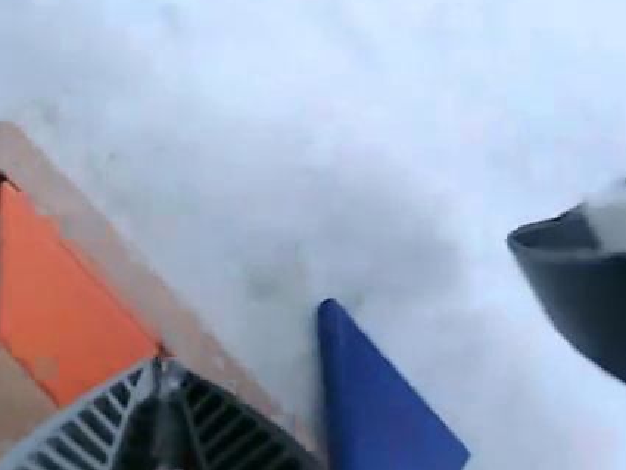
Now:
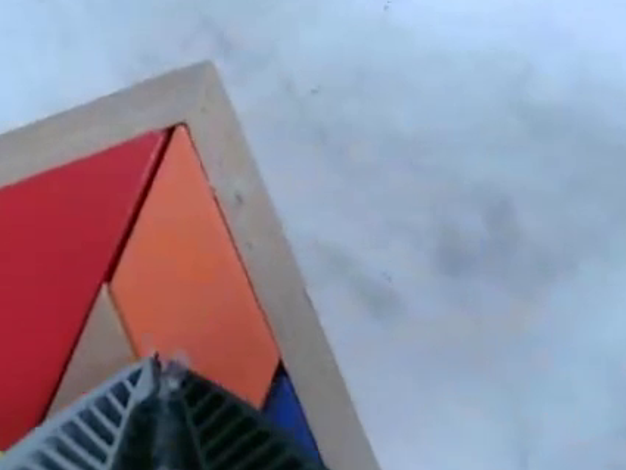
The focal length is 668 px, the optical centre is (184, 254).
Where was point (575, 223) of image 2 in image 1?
[351, 259]
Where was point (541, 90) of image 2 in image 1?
[318, 150]
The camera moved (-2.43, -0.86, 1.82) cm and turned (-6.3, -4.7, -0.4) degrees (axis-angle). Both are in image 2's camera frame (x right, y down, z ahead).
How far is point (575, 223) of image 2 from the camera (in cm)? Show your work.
Match in image 1: (351, 259)
Lens distortion: small
Corrected for the turn = (351, 259) rotated by (6.3, 4.7, 0.4) degrees = (412, 186)
Parallax in x = 412 - 575 = -163 px
Pixels from centre = 412 - 184 = 228 px
Depth = (focal length * move right - pixels from centre * move ahead) / parallax = (668 * (-2.43) - 228 * 1.82) / (-163) = (-1623.24 - 414.96) / (-163) = -2038.2 / (-163) = 12.5 cm
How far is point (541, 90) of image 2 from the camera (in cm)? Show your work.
Match in image 1: (318, 150)
Lens distortion: small
Corrected for the turn = (318, 150) rotated by (6.3, 4.7, 0.4) degrees = (381, 71)
Parallax in x = 381 - 541 = -160 px
Pixels from centre = 381 - 184 = 197 px
Depth = (focal length * move right - pixels from centre * move ahead) / parallax = (668 * (-2.43) - 197 * 1.82) / (-160) = (-1623.24 - 358.54) / (-160) = -1981.78 / (-160) = 12.4 cm
